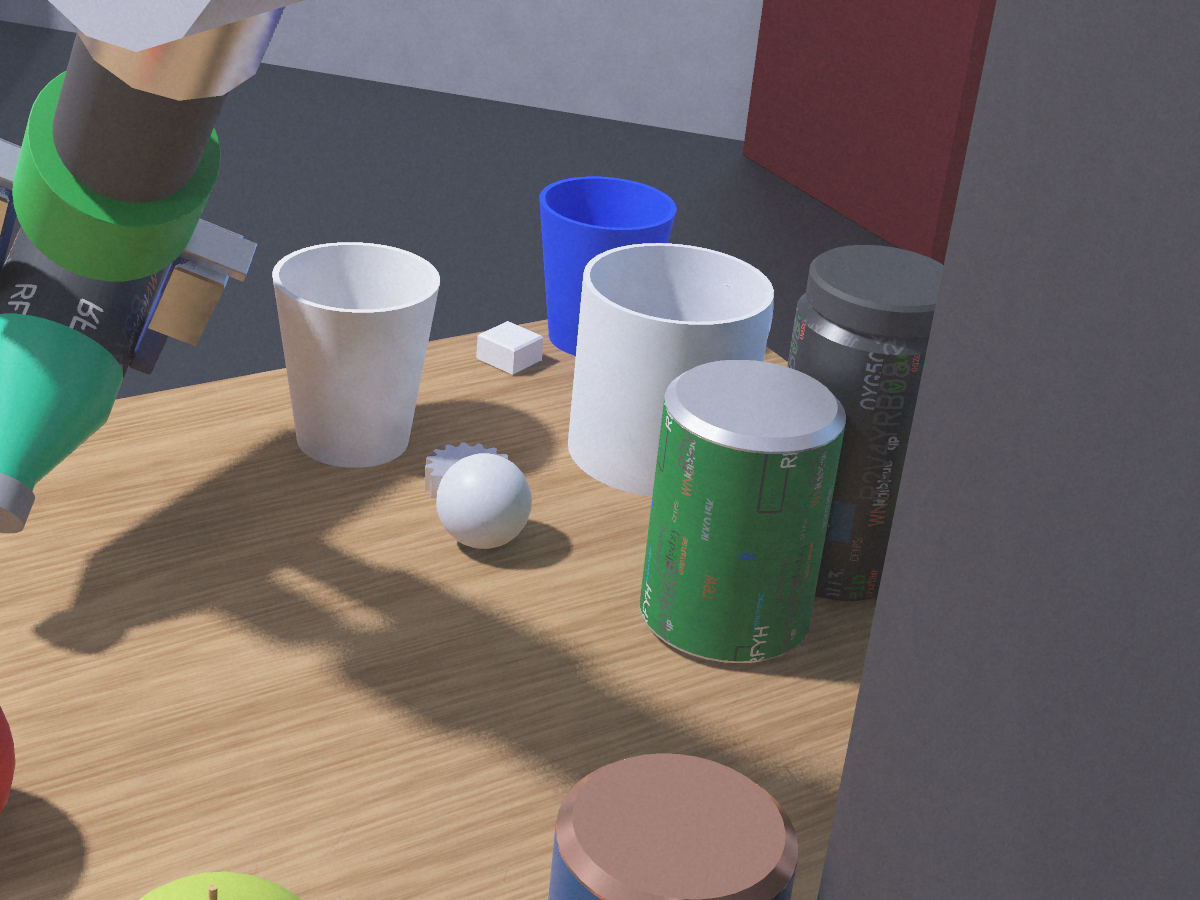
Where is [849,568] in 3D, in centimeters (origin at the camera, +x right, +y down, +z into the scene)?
(10.9, 5.2, 79.3)

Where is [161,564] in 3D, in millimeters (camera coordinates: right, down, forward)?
(-190, 50, 786)

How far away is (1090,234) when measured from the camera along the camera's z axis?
275 millimetres

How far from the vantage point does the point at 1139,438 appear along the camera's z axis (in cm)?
23.9

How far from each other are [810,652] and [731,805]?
0.281m

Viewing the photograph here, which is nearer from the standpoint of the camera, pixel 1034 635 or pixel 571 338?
pixel 1034 635

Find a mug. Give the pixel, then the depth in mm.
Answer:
(654, 348), 834 mm

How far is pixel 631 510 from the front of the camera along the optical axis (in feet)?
2.820

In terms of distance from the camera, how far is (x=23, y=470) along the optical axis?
710mm

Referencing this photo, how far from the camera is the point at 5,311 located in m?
0.720

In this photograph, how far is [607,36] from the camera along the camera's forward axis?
3.356 m

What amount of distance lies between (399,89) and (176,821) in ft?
9.677

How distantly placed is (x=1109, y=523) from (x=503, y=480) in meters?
0.560

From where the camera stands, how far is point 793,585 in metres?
0.744

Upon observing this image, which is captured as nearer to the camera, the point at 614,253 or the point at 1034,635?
the point at 1034,635

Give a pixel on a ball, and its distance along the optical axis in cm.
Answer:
(484,501), 79.3 cm

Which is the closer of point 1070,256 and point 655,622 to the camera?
point 1070,256

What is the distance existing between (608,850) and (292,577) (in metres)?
0.341

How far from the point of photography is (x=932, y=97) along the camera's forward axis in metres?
2.858
